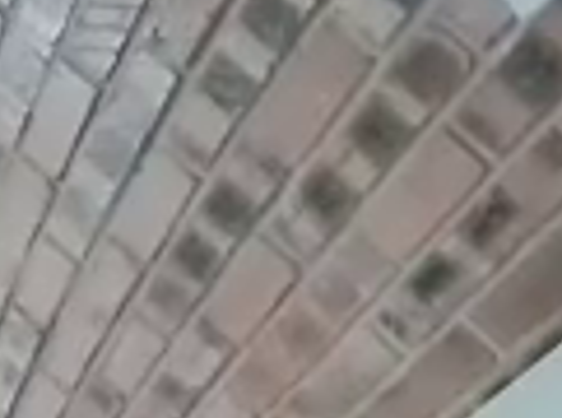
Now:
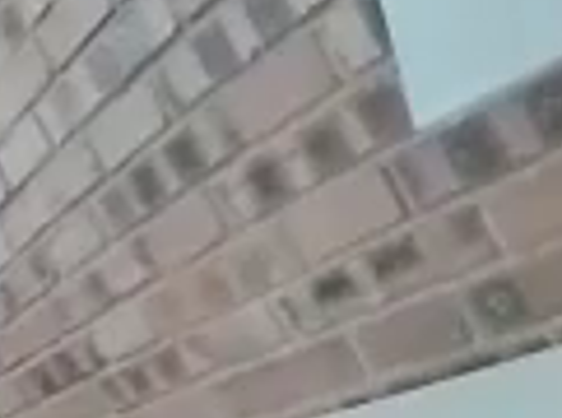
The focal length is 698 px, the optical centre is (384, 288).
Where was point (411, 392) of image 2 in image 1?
[555, 348]
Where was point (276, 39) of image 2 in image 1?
[289, 44]
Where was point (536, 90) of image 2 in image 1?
out of view
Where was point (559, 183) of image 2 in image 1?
out of view
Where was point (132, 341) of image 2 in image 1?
out of view
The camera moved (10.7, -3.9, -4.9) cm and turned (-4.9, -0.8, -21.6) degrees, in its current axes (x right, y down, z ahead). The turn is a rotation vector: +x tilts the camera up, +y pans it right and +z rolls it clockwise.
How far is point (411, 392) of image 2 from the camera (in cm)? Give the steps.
In image 1: (555, 348)
Lens distortion: small
Corrected for the turn = (555, 348) rotated by (4.9, 0.8, 21.6) degrees = (541, 350)
Disparity in x = 541 − 411 = 130 px
Pixels from centre = 541 − 384 = 157 px
Depth = (focal length × move right − pixels from centre × move ahead) ÷ disparity = (698 × 10.7 − 157 × (-4.9)) ÷ 130 = (7468.6 − (-769.3)) ÷ 130 = 8237.9 ÷ 130 = 63.4 cm
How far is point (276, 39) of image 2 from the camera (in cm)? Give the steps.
In image 1: (289, 44)
Lens distortion: too large to triangulate
Estimated depth ≈ 56.4 cm
